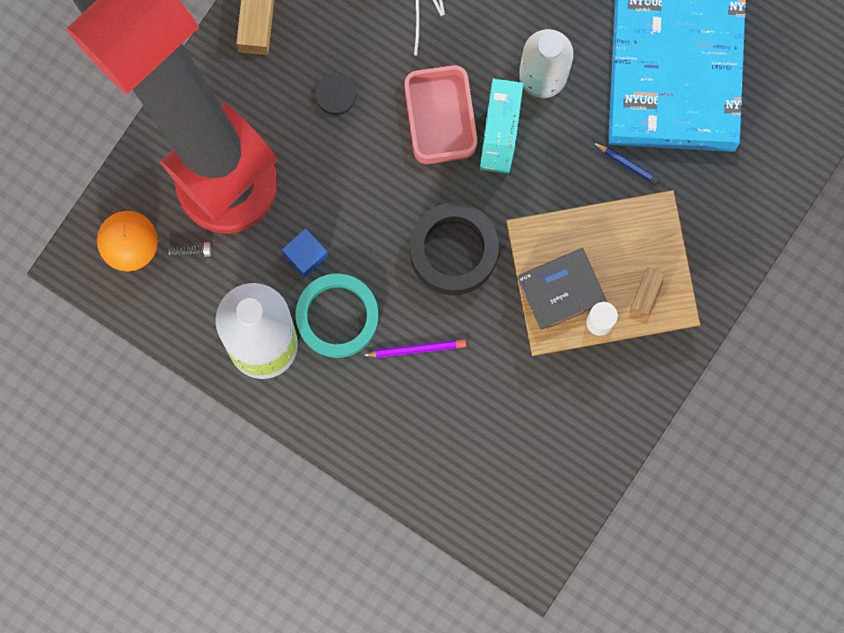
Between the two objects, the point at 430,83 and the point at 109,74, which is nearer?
the point at 109,74

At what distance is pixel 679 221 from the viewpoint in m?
3.35

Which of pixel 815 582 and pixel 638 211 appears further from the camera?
pixel 815 582

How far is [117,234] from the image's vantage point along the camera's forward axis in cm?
333.8

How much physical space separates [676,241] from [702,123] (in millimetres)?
155

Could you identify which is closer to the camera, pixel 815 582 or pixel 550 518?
pixel 550 518

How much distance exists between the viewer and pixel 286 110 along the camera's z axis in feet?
11.26

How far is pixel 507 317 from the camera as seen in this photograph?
11.149 ft

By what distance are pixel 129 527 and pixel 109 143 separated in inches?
23.76

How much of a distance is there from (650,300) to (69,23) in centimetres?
132.6

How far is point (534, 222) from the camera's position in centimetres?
335.2

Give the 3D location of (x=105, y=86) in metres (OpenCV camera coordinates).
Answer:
(-0.500, -0.363, 4.232)

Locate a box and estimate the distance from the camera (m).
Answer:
(501, 126), 3.249 m

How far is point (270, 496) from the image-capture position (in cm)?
414.9

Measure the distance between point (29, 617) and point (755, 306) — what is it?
122.4cm

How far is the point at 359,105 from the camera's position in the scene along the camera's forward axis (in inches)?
135.16

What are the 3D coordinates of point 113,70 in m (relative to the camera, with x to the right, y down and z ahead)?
(-0.327, -0.261, 2.847)

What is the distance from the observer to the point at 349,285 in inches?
132.98
